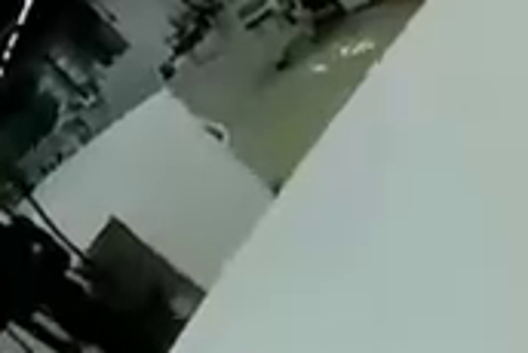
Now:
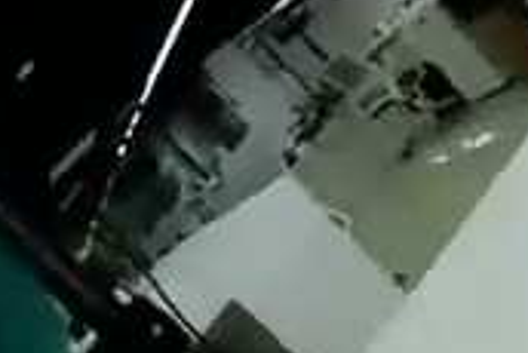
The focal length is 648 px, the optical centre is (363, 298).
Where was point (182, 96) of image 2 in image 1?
[60, 14]
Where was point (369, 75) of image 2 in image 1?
out of view
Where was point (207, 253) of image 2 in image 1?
[86, 171]
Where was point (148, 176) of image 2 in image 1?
[27, 98]
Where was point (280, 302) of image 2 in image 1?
[160, 216]
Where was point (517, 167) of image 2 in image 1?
[377, 79]
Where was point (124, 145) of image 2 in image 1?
[2, 68]
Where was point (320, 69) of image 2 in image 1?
out of view
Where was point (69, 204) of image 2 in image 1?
out of view
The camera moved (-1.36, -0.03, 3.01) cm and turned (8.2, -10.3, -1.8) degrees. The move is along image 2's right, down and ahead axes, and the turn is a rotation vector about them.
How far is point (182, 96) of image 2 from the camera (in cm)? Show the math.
Match in image 1: (60, 14)
Lens distortion: too large to triangulate
Depth ≈ 487.4 cm
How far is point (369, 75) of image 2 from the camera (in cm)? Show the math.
Match in image 1: out of view, so can't triangulate
Depth ≈ 443.2 cm
